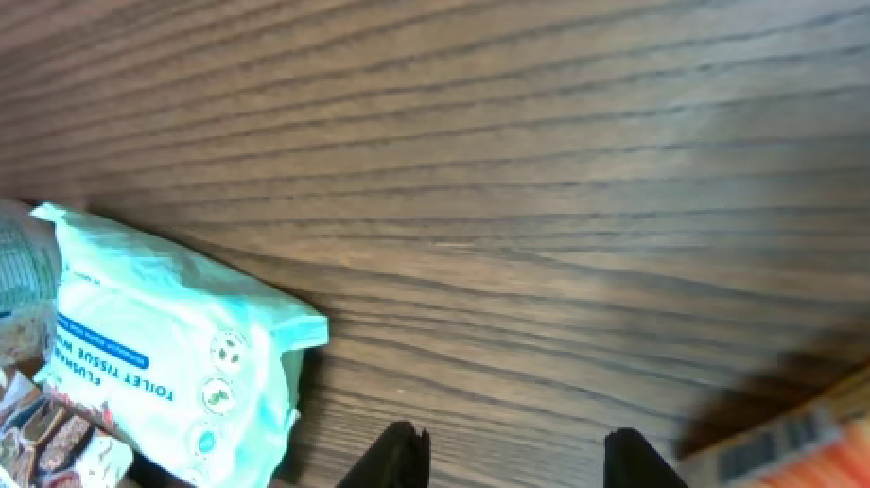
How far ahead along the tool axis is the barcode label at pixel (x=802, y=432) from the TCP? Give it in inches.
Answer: 1.3 in.
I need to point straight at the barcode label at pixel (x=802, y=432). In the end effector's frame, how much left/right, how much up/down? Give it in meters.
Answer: 0.061 m to the right, then 0.026 m down.
